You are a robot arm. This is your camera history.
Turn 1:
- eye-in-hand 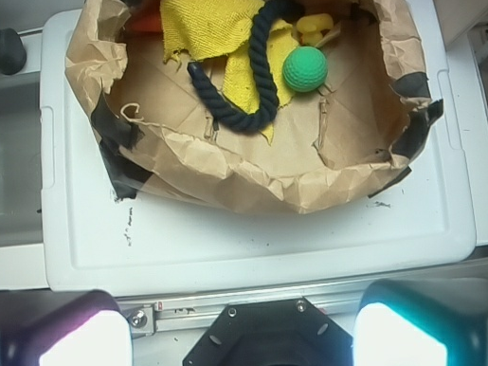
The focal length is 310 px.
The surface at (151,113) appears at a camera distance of 31 centimetres.
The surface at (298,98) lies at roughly 32 centimetres from the camera.
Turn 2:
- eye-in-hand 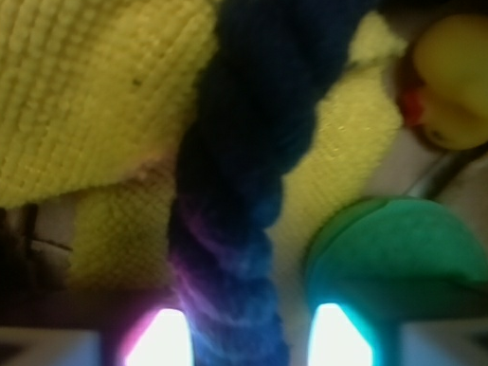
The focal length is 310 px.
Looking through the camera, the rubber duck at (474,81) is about 7 centimetres away.
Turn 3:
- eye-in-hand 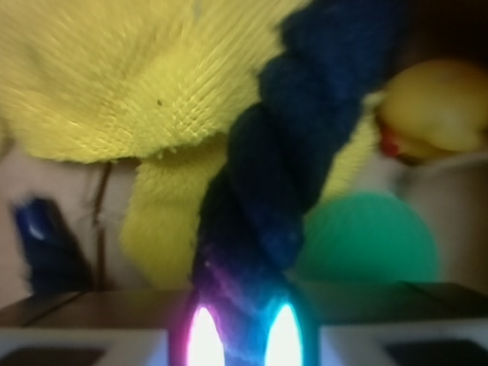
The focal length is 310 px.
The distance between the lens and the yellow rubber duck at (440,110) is 10 centimetres.
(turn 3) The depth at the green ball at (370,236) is 10 centimetres.
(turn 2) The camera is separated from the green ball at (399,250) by 7 centimetres.
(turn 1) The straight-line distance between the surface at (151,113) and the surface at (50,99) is 11 centimetres.
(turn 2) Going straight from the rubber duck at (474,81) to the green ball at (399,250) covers 4 centimetres.
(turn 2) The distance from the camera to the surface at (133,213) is 7 centimetres.
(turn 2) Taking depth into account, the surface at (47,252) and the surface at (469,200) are 12 centimetres apart.
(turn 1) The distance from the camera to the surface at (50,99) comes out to 31 centimetres.
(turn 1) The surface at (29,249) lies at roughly 31 centimetres from the camera.
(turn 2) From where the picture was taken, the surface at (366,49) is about 7 centimetres away.
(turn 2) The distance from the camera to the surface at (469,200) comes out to 9 centimetres.
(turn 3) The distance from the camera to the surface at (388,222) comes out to 10 centimetres.
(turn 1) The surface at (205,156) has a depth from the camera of 20 centimetres.
